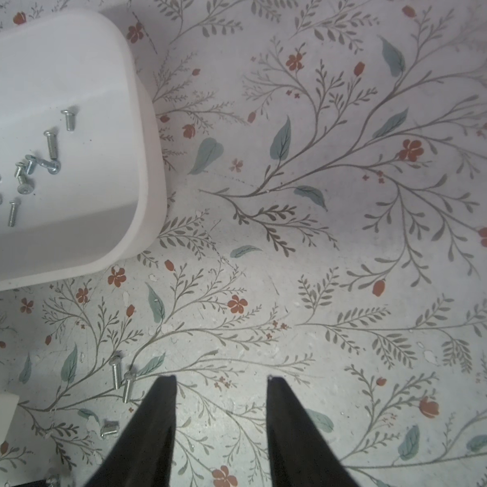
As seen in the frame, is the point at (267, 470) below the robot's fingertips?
yes

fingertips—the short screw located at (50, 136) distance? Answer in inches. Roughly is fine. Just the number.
10

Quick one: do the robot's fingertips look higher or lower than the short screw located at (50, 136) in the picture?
lower

